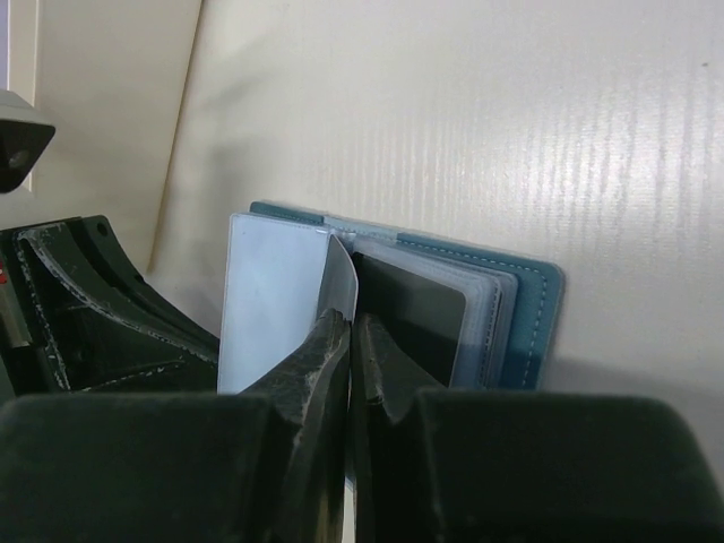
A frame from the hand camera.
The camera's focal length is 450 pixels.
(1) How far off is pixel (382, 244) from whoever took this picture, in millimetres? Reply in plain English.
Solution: Seen from the camera, pixel (382, 244) lies at a depth of 153 millimetres.
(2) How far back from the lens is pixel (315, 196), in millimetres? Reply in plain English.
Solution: The distance between the camera and pixel (315, 196) comes out to 198 millimetres.
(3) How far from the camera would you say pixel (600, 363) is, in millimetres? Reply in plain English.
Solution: Along the camera's viewing axis, pixel (600, 363) is 116 millimetres out.
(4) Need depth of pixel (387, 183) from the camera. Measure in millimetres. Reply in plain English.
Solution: Pixel (387, 183) is at a depth of 167 millimetres.
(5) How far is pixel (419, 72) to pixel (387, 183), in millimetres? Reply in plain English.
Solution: As the crow flies, pixel (419, 72) to pixel (387, 183) is 40 millimetres.
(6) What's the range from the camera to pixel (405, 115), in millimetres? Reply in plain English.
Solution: The distance between the lens and pixel (405, 115) is 160 millimetres.
